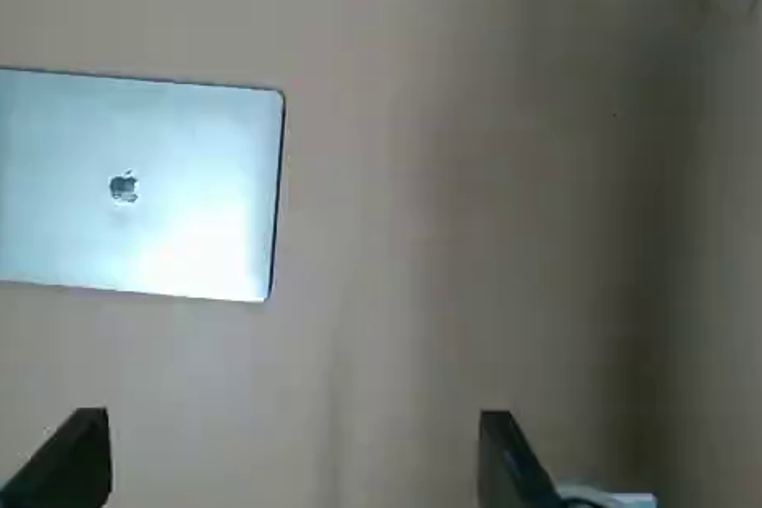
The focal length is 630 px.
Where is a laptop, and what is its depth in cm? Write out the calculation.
Pixel: (122, 183)
Endpoints: (118, 289), (135, 79)
Size in pixels = √((135 − 118)² + (289 − 79)²) = 211 px
Physical size ≈ 21.1 cm
Distance from the camera = focal length × physical size ÷ size in pixels = 630 × 21.1 ÷ 211 = 63.0 cm
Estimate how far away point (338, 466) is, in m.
0.644
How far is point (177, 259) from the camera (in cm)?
63.1
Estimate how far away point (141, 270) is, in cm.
63.2
